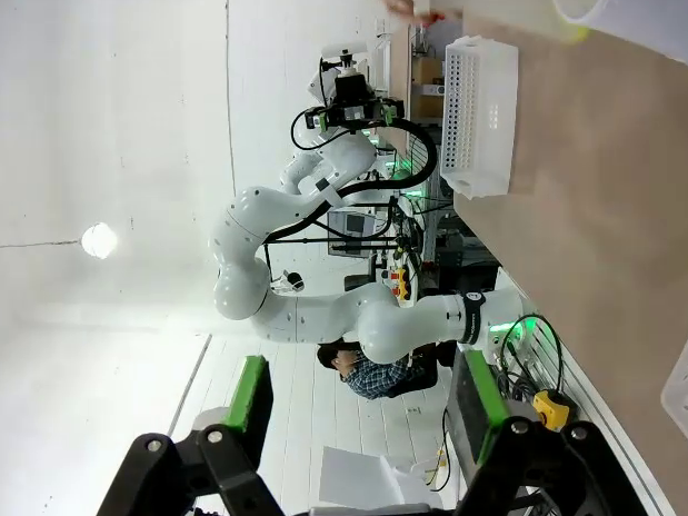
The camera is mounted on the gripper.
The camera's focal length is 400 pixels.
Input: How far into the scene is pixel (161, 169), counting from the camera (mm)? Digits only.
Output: 4453
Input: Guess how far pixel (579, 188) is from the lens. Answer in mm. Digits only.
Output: 456
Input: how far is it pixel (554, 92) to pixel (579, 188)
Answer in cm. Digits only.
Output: 15.1
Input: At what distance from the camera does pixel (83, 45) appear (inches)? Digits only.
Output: 144.1
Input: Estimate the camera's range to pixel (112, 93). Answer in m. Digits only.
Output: 3.987
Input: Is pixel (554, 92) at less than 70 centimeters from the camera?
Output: yep
